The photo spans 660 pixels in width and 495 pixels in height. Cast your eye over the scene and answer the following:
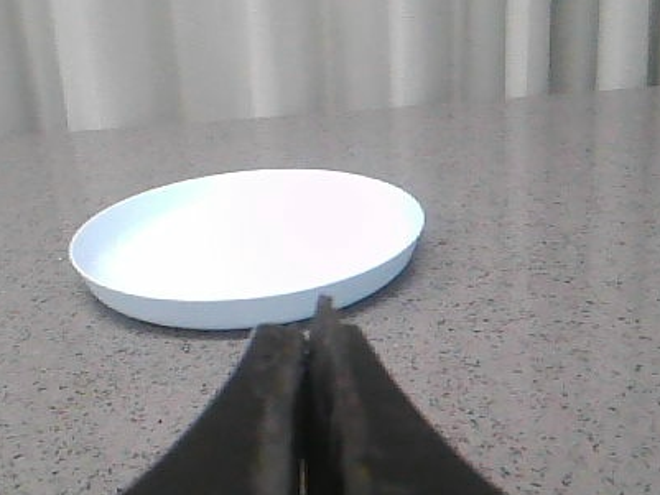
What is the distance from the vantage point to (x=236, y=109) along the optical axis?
0.75 m

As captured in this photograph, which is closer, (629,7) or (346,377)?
(346,377)

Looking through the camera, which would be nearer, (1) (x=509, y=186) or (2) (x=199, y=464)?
(2) (x=199, y=464)

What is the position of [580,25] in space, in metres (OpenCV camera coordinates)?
(0.235, -0.209, 0.757)

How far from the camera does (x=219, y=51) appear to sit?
73.0 centimetres

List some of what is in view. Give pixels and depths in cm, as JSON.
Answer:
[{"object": "plate", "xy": [247, 244], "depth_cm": 45.0}]

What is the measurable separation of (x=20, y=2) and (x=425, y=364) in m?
0.56

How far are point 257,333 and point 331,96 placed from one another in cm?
65.9

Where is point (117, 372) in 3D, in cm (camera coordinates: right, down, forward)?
(-8.7, 5.1, 33.2)

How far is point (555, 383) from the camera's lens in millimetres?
306

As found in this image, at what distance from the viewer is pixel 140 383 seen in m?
0.32

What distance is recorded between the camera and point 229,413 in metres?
0.09

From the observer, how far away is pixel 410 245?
0.39 meters

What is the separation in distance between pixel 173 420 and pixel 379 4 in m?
0.52

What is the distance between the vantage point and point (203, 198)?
1.635 ft

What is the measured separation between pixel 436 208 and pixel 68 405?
0.837 ft

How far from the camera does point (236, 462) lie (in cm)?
8.0

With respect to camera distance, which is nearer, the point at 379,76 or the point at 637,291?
the point at 637,291
